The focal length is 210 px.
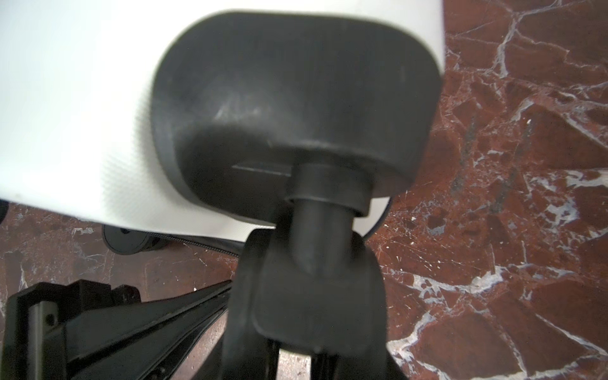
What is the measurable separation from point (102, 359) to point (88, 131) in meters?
0.110

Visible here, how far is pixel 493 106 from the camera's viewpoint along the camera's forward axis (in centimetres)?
24.4

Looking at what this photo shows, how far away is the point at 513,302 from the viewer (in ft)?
0.683

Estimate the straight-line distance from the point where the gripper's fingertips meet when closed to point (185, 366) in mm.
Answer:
227

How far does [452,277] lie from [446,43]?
26.1cm

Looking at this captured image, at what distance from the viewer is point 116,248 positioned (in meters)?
0.269

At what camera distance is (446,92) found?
257mm

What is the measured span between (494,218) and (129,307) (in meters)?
0.319

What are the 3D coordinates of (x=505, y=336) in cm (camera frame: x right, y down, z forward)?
(20.0, 12.9, 20.4)

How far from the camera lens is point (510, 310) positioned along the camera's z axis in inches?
8.16

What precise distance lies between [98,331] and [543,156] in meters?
0.395

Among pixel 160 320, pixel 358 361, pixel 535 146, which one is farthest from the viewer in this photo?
pixel 535 146

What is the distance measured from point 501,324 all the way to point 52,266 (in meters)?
0.554

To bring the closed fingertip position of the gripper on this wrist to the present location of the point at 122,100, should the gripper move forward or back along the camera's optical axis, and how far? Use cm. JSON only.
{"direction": "back", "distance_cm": 3.8}

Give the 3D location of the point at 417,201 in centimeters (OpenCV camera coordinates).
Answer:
(13.6, 1.0, 23.9)

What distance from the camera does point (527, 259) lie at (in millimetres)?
212

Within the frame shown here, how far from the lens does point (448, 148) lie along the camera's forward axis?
24.4 centimetres

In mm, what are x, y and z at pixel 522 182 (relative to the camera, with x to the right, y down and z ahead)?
(239, -9, 226)

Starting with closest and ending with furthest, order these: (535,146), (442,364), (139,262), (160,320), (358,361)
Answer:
(358,361)
(160,320)
(442,364)
(535,146)
(139,262)

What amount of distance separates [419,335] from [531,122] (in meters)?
0.247

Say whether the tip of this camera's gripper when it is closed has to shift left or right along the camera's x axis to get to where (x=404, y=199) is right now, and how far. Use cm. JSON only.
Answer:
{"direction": "right", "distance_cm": 12.4}

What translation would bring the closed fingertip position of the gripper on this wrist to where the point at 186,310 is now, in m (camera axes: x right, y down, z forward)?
(-0.063, 0.015, 0.031)

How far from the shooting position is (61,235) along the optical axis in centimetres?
31.2

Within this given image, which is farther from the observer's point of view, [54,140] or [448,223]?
[448,223]

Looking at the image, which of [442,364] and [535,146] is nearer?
[442,364]

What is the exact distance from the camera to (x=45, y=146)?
57 millimetres
